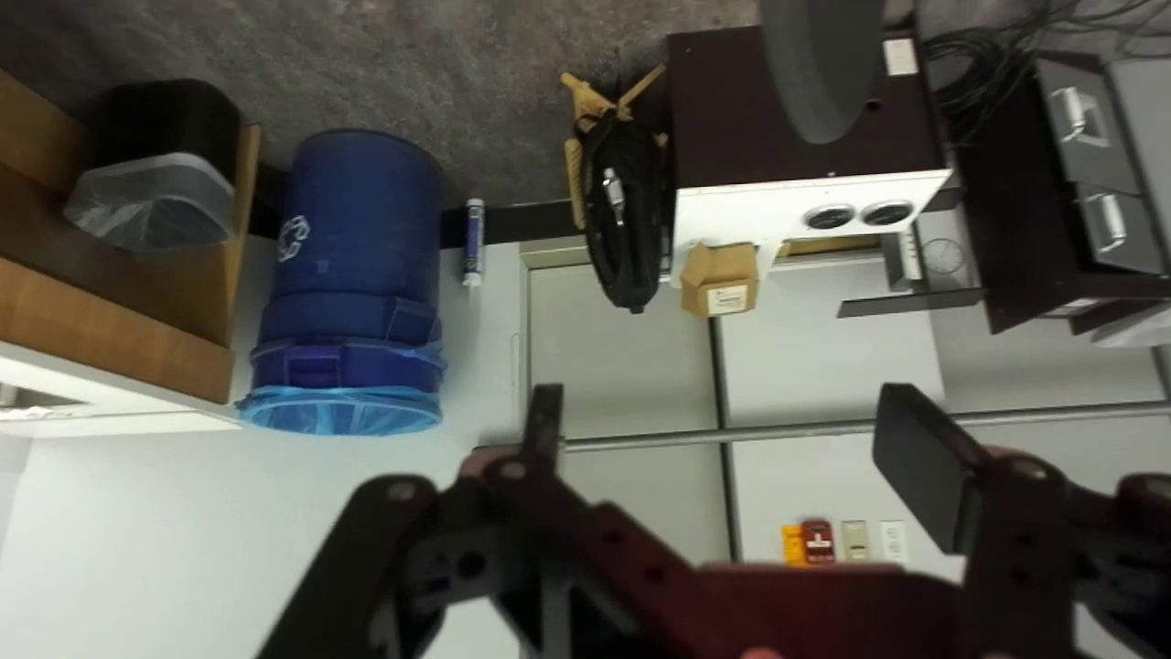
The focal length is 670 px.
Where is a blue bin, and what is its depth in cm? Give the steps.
Pixel: (357, 275)
Edges: (338, 434), (360, 129)
Apparent size = sqrt((360 - 338)**2 + (434 - 129)**2) = 306 px
True size ~ 103.0 cm
Distance from the camera = focal length * true size / apparent size = 670 * 103.0 / 306 = 225.5 cm
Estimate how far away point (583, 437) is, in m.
2.54
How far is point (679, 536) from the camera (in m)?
2.33
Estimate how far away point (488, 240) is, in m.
2.84
